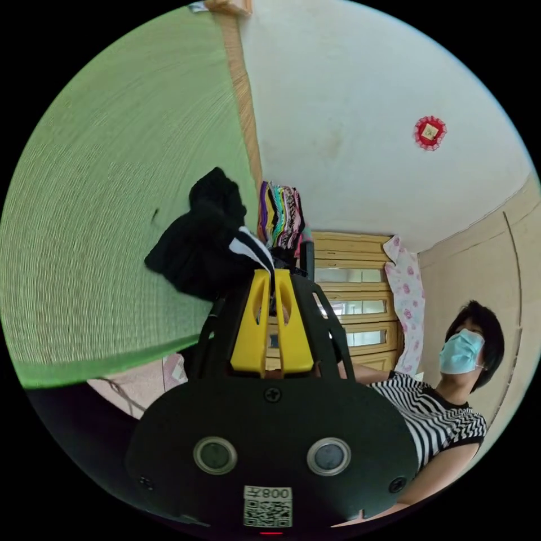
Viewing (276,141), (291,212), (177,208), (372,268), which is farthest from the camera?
(372,268)

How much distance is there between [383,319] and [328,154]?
2.10m

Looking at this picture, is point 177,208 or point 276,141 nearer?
point 177,208

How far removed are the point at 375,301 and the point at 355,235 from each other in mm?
949

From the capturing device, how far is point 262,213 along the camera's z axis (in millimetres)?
1159

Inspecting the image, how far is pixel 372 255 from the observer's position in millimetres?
1936

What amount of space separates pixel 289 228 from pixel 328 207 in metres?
0.71

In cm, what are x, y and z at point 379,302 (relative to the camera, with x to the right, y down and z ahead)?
(149.7, 37.4, 190.1)

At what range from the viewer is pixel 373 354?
181.2cm

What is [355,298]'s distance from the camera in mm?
1948

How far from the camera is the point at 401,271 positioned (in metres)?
1.81

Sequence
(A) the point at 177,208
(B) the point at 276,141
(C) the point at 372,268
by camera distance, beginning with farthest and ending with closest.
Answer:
(C) the point at 372,268
(B) the point at 276,141
(A) the point at 177,208

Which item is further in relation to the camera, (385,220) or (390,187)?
(385,220)

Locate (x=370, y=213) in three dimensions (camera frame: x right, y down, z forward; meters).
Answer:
(1.127, -0.712, 1.536)

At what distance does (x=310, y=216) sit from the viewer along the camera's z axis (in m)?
1.76

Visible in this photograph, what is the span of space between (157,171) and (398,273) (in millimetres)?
2557

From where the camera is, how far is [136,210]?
0.565 ft

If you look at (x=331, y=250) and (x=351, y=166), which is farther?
(x=331, y=250)

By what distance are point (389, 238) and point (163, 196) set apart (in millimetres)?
2527

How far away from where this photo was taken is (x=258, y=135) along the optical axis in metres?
0.82

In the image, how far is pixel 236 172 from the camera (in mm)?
586

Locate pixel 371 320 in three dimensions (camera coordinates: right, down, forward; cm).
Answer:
(137.5, 62.0, 189.3)

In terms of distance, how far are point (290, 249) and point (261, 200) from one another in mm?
529
